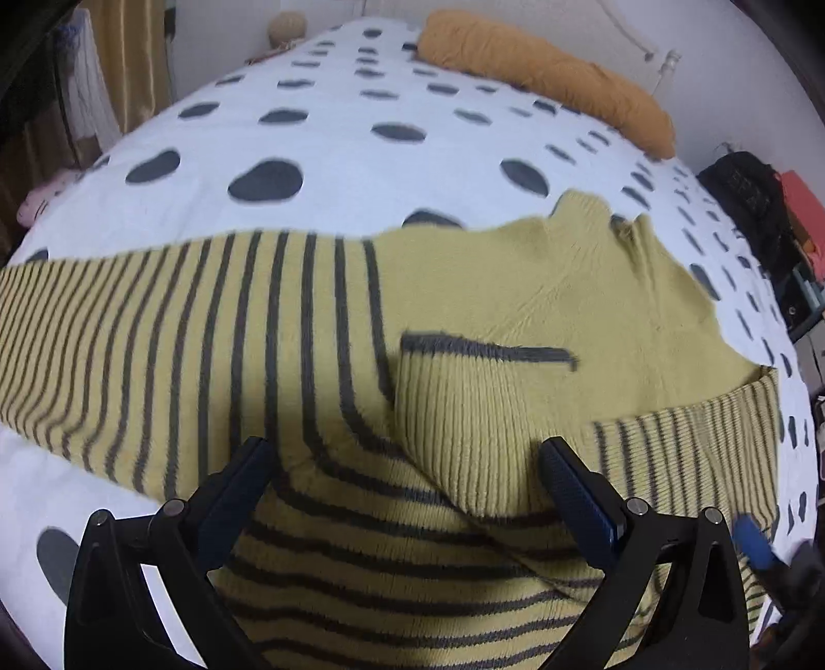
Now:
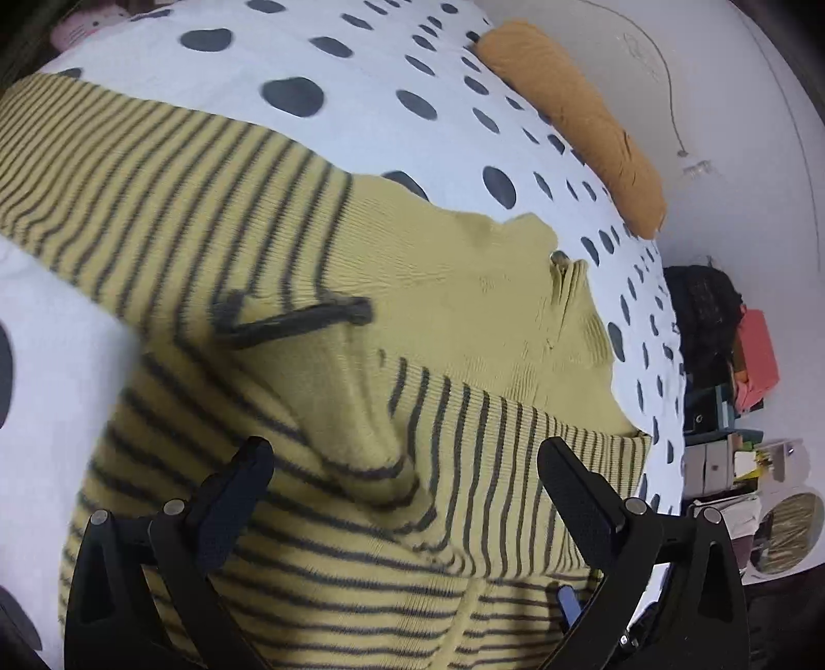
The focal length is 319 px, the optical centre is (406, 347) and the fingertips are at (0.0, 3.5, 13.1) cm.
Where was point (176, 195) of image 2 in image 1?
[183, 348]
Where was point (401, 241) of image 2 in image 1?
[458, 290]
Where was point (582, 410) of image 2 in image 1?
[707, 378]
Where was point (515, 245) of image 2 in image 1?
[573, 234]
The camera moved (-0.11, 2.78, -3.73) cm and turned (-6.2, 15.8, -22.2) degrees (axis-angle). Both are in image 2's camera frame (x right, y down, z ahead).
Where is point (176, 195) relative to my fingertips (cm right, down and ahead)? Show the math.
In image 1: (183, 348)
Lens distortion: too large to triangulate
Depth by eye ≈ 13.2 cm
Right of the camera ≈ -13.3 cm
Down from the camera ≈ -8.8 cm
From the fingertips = (right, down, depth) - fingertips = (-13.3, -8.8, 13.2) - (0.0, 3.5, 13.1) = (-13.3, -12.3, 0.1) cm
Between the fingers? no
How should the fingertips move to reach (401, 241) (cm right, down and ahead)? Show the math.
In image 1: (458, 290)
Lens distortion: too large to triangulate
Depth by eye ≈ 21.5 cm
Right of the camera ≈ -0.4 cm
Down from the camera ≈ -7.4 cm
From the fingertips = (right, down, depth) - fingertips = (-0.4, -7.4, 21.5) - (0.0, 3.5, 13.1) = (-0.4, -10.9, 8.4) cm
Between the fingers? no
